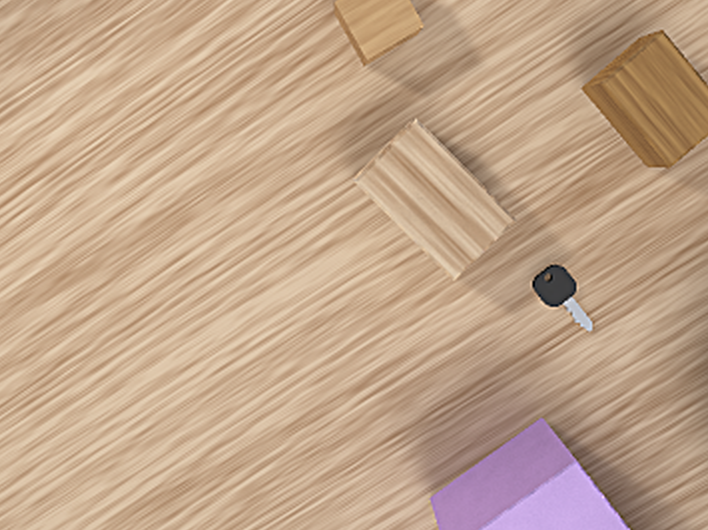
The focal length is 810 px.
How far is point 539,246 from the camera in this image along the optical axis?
1.343 feet

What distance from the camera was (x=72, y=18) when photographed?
386mm

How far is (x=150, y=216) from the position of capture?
1.315 ft

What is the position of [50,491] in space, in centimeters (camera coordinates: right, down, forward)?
(-16.0, 12.0, 42.0)

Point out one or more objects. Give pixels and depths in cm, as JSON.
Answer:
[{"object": "key", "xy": [561, 293], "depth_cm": 40.9}, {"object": "cube", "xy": [377, 16], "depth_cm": 36.2}, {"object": "block", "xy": [433, 198], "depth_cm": 37.2}]

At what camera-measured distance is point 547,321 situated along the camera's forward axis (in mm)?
415

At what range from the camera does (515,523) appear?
1.205 ft

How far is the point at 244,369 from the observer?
414mm

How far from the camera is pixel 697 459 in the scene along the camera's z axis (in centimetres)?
42.8

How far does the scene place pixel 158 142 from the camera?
396mm
